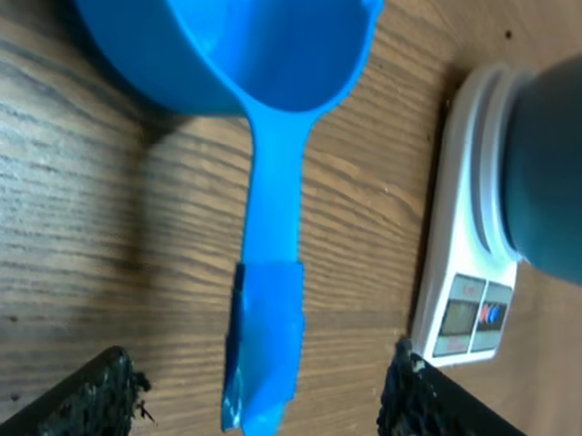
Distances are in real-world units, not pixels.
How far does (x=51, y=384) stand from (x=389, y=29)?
0.23 m

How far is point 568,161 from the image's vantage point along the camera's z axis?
249 millimetres

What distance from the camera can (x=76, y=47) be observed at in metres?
0.12

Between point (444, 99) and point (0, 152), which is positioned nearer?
point (0, 152)

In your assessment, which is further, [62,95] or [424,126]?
[424,126]

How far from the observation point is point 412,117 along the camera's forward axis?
10.70 inches

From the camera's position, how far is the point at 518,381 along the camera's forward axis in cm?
51.6

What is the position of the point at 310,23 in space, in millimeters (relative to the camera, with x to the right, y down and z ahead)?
(6, -65, 148)

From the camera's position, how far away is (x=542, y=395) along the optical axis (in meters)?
0.63

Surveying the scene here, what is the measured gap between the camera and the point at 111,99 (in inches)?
4.96

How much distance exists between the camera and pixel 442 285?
277mm

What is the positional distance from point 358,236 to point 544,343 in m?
0.51

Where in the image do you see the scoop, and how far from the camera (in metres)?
(238, 34), 0.157 metres

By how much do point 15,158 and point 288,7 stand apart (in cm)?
9.9

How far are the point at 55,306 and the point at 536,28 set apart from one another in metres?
0.53

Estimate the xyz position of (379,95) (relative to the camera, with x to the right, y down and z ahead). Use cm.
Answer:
(4.7, -6.6, 24.1)

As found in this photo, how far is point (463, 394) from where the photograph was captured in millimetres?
74

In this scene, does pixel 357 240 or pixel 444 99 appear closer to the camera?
pixel 357 240
